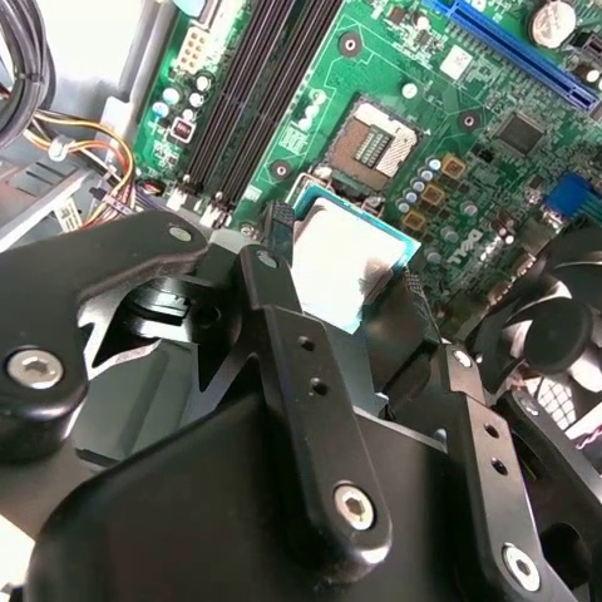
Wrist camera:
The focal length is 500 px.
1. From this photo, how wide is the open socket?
39 mm
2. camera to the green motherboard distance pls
285 mm
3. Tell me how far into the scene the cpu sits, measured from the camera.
148 mm
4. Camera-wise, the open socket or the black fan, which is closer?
the black fan
